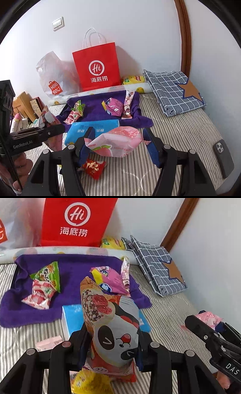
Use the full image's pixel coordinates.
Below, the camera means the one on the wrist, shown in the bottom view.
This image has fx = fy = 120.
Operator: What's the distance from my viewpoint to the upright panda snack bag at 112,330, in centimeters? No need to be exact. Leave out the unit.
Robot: 8
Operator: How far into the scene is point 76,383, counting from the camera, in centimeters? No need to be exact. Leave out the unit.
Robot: 13
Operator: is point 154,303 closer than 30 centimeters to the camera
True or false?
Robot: false
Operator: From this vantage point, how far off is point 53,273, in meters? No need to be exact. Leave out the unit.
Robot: 0.24
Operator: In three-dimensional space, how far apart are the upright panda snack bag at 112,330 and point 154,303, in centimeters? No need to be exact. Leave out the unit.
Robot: 33
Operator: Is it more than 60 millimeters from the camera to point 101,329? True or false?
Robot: true
